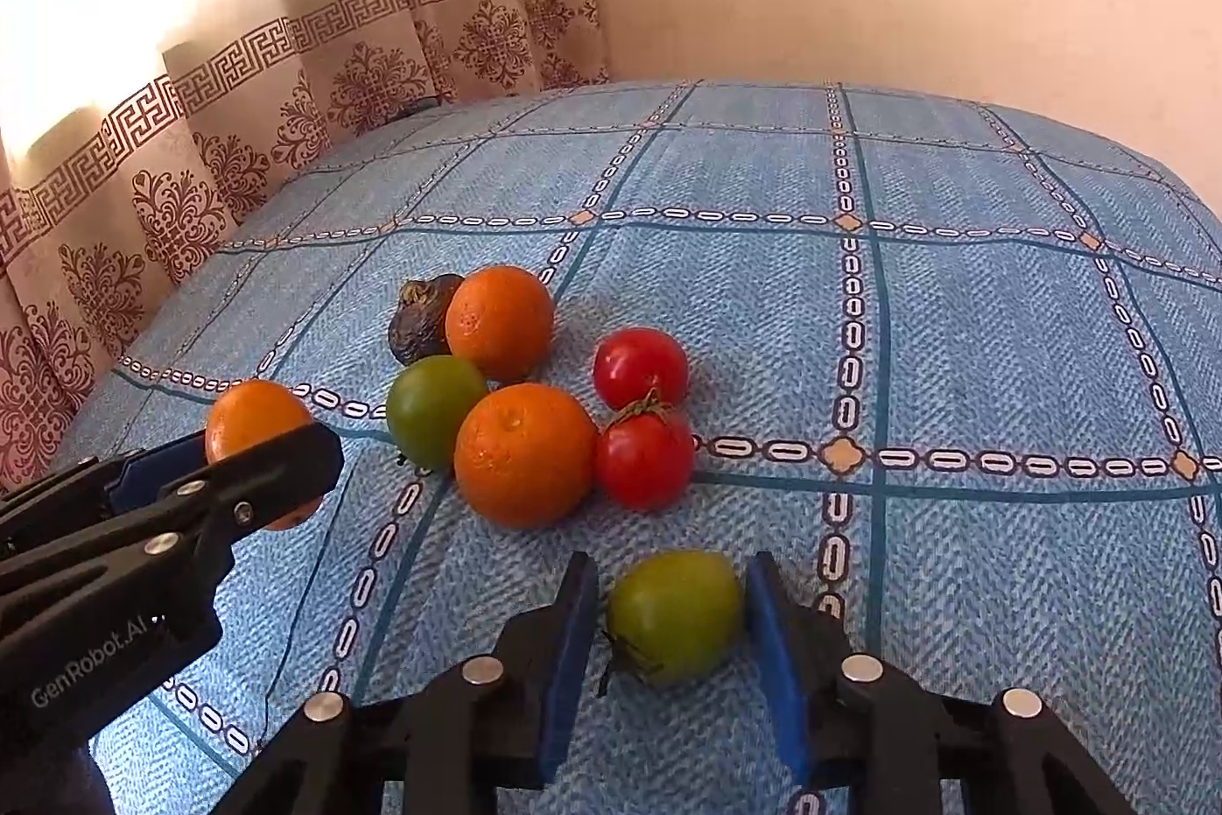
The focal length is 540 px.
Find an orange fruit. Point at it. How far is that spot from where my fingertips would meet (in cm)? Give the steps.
Where the fingertips would meet: at (671, 584), depth ≈ 12.9 cm
Orange fruit: at (524, 451), depth ≈ 12.8 cm
Ahead = object depth − fingertip depth = 12.8 − 12.9 = -0.1 cm
Right of the fingertips ≈ -3.6 cm
Down from the fingertips ≈ -3.3 cm
Straight-line distance = √(ahead² + right² + down²) = √((-0.1)² + (-3.6)² + (-3.3)²) = 4.9 cm
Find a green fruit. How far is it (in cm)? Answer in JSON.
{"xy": [432, 396], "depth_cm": 14.5}
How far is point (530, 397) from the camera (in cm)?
13.5
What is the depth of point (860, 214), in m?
0.23
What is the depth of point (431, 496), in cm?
15.6
